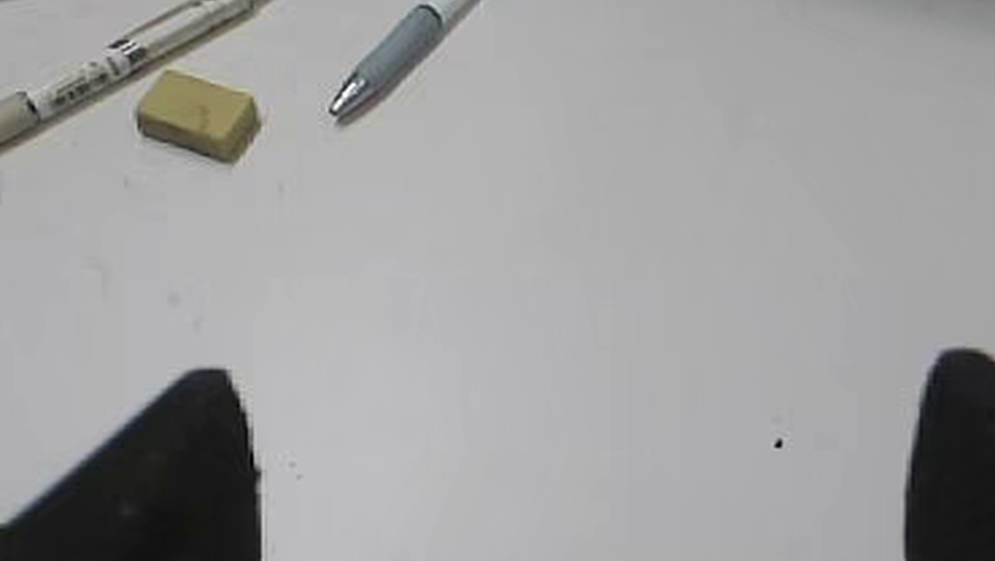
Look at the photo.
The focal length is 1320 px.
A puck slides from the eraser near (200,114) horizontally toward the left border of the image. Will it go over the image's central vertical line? no
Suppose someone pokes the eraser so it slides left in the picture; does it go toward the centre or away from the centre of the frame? away from the centre
